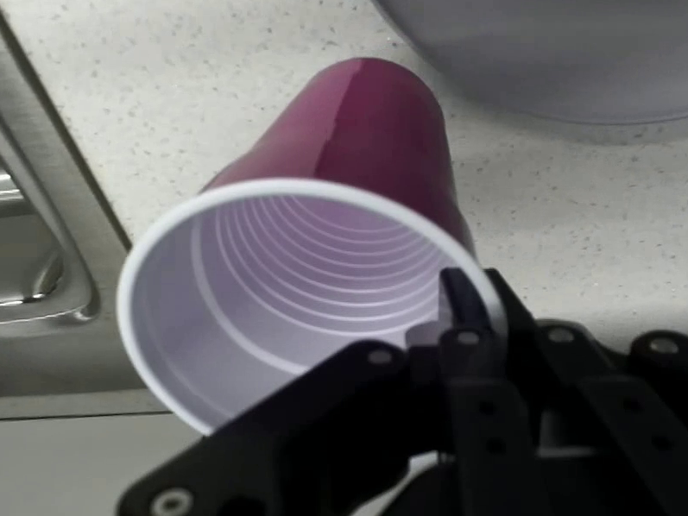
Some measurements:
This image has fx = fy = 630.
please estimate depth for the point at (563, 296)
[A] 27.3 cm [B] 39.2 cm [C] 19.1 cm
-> [B] 39.2 cm
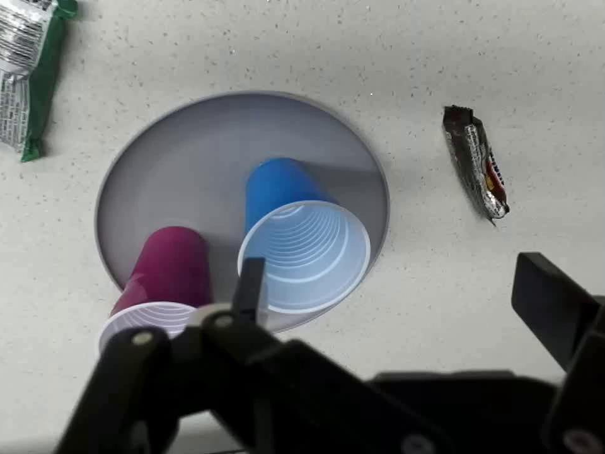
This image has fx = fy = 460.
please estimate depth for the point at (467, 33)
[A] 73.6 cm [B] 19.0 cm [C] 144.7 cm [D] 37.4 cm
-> [D] 37.4 cm
